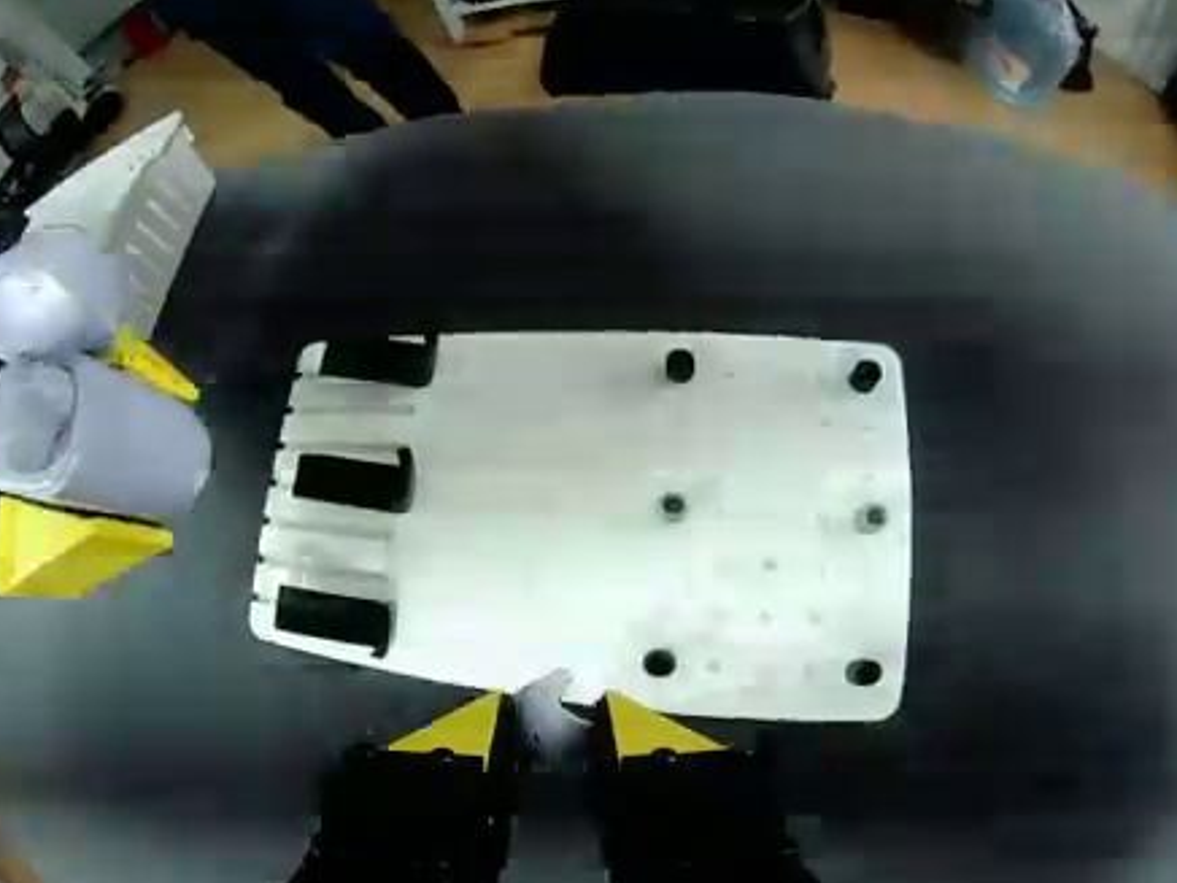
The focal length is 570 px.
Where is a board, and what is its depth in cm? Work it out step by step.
Pixel: (552, 514)
Endpoints: (576, 678), (593, 333)
Apparent size = sqrt((593 - 576)**2 + (678 - 333)**2) = 345 px
Actual size ~ 14.7 cm
Distance from the camera = focal length * actual size / apparent size = 570 * 14.7 / 345 = 24.3 cm
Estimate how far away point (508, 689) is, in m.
0.222
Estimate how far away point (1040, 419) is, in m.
0.204
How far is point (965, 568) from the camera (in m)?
0.200
